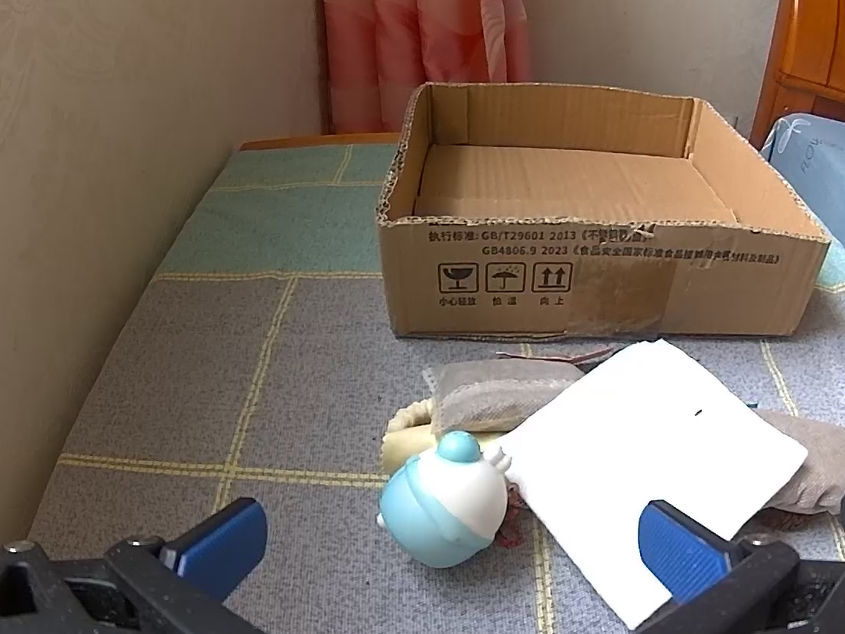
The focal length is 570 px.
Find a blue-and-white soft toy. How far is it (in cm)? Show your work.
Location: (444, 502)
Endpoints: (404, 548), (499, 449)
Size in the image = √((499 − 404)² + (548 − 449)²) = 137 px
Physical size ≈ 5.2 cm
Depth = focal length × physical size / size in the image = 570 × 5.2 / 137 = 21.6 cm
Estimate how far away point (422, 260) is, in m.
0.28
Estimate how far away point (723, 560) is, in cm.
9.5
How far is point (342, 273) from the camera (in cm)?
36.3
